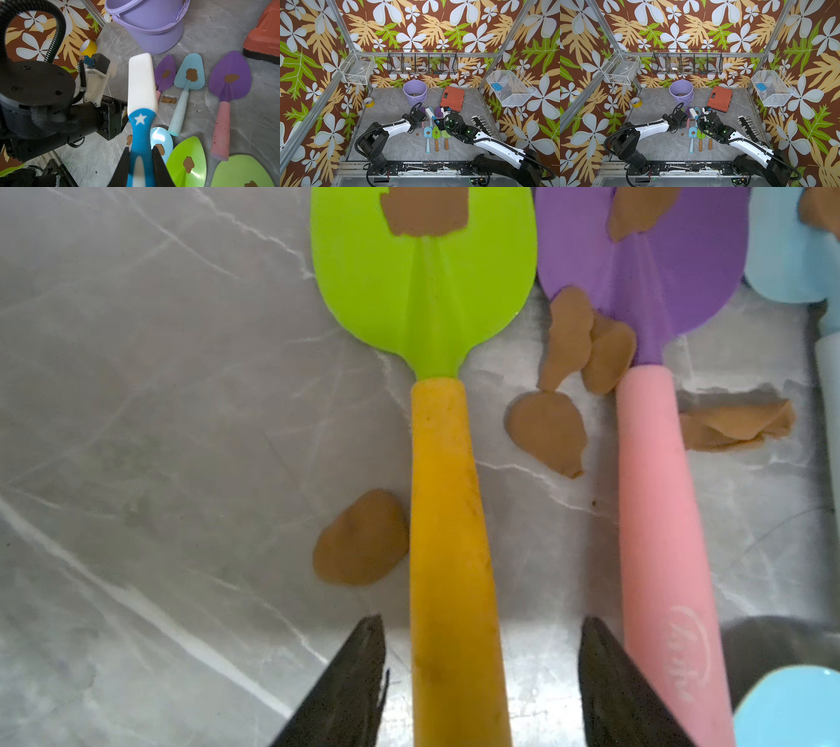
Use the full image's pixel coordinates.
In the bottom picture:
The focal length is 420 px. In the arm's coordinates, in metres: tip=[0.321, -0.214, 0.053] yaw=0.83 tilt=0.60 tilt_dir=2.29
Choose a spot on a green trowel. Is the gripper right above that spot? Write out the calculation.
Green trowel: at (421, 295)
Spot straight below the gripper: (479, 646)
Offset right in the image ≈ -0.016 m
Offset up in the image ≈ 0.090 m
Image right, in the arm's axes = (cos(yaw), sin(yaw)) = (cos(0.83), sin(0.83)) = (0.675, 0.738)
Image up, in the arm's axes = (-sin(yaw), cos(yaw)) = (-0.738, 0.675)
Move = offset right × image right + offset up × image up = -0.016 × (0.675, 0.738) + 0.090 × (-0.738, 0.675) = (-0.077, 0.049) m
Goal = tip + move = (0.321, -0.214) + (-0.077, 0.049) = (0.244, -0.165) m
Length of the move = √((-0.077)² + 0.049²) = 0.091 m
Lined up (within 0.02 m)? 0.091 ≥ 0.02, so no
